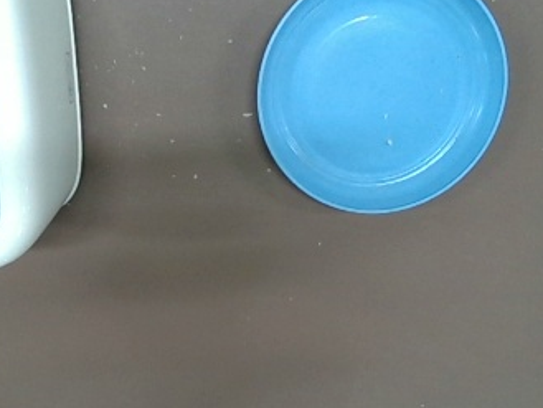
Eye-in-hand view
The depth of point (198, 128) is 53.3 centimeters.
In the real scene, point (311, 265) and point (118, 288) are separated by 17.5 centimeters, point to point.
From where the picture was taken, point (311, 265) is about 58.1 centimeters away.
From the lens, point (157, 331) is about 58.4 centimeters away.
